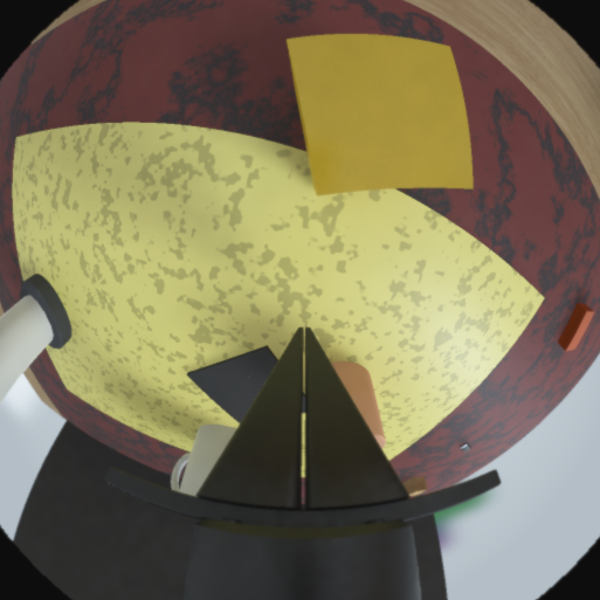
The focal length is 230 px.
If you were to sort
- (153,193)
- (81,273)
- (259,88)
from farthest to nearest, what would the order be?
(81,273) → (153,193) → (259,88)

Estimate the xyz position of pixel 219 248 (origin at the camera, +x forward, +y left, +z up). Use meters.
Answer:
(0.127, 0.046, 0.030)

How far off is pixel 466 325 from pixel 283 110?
188mm

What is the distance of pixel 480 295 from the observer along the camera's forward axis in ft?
0.44

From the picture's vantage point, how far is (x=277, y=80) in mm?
81

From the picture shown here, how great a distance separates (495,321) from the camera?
0.479 feet

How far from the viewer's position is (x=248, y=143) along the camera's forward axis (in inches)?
3.88

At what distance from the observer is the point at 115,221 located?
11.7cm

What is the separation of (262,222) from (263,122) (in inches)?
2.17

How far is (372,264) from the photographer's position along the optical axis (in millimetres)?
129

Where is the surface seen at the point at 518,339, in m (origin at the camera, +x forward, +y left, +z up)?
(0.158, -0.217, -0.039)

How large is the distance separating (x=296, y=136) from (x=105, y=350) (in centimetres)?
25.1

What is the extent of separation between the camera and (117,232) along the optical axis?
121 mm

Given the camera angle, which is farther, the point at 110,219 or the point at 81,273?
the point at 81,273

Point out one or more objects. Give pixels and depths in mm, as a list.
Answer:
- block (565, 331): 149 mm
- tile (236, 380): 178 mm
- cube (380, 112): 49 mm

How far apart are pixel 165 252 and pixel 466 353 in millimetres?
243

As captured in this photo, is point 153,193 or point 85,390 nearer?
point 153,193

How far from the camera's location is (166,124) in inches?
3.53
